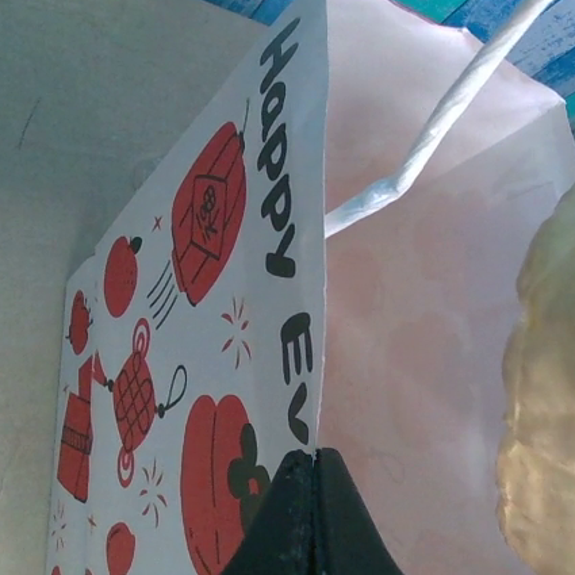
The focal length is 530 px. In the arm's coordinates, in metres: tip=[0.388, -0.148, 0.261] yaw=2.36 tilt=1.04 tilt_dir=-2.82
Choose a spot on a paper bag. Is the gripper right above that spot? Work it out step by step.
Paper bag: at (199, 303)
Where the gripper would land: (29, 506)
Offset right in the picture ≈ 0.002 m
Offset up in the picture ≈ 0.054 m
Picture right, in the arm's axes = (cos(yaw), sin(yaw)) = (cos(2.36), sin(2.36)) = (-0.710, 0.704)
Picture up, in the arm's axes = (-sin(yaw), cos(yaw)) = (-0.704, -0.710)
Move = offset right × picture right + offset up × picture up = 0.002 × (-0.710, 0.704) + 0.054 × (-0.704, -0.710) = (-0.039, -0.037) m
Goal = tip + move = (0.388, -0.148) + (-0.039, -0.037) = (0.349, -0.185) m
Length of the move = √((-0.039)² + (-0.037)²) = 0.054 m
Lined up (within 0.02 m)? 0.054 ≥ 0.02, so no
